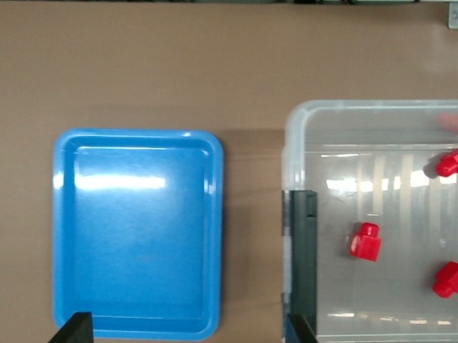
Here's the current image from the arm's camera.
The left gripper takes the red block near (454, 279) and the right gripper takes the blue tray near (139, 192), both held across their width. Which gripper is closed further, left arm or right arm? Left arm
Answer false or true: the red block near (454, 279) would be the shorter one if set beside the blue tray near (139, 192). True
